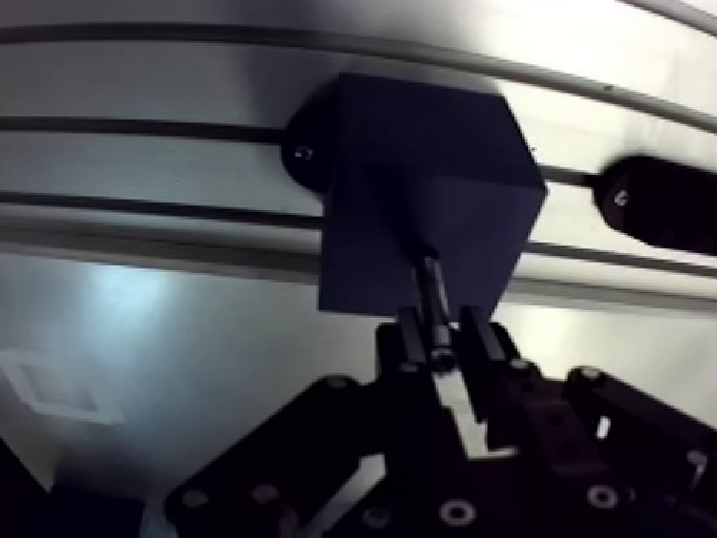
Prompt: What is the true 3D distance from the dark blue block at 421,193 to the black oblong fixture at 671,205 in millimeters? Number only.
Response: 148

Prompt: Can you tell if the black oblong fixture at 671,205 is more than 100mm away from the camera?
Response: yes

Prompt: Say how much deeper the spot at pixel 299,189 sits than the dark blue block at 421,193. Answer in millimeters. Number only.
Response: 83

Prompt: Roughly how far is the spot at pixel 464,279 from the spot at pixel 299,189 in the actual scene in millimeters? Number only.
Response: 100

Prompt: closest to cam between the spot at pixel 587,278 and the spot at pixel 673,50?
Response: spot at pixel 673,50

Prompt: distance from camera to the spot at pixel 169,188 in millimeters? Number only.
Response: 265

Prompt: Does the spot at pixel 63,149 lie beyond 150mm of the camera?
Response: yes

